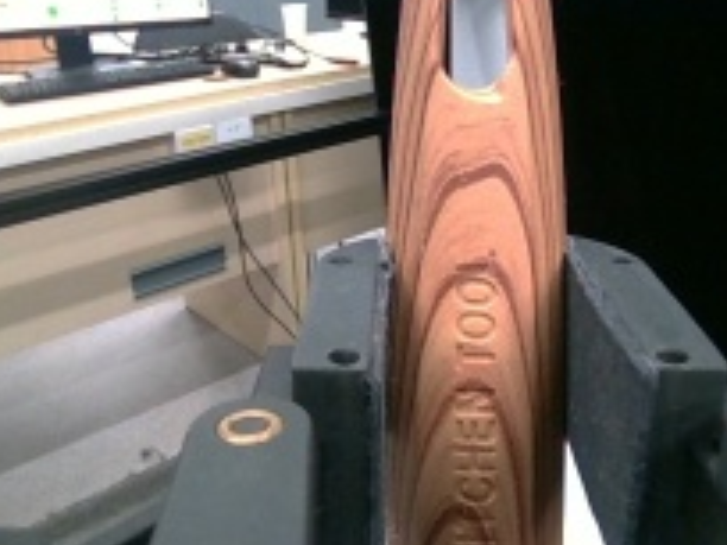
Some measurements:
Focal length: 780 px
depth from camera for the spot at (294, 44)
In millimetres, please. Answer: 1935mm
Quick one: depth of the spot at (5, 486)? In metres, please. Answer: 1.589m
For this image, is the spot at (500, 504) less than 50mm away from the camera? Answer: no
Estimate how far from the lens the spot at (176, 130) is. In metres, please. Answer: 1.478m
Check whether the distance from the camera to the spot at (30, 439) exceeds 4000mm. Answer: no
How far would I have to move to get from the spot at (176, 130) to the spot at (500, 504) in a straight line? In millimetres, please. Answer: 1463mm
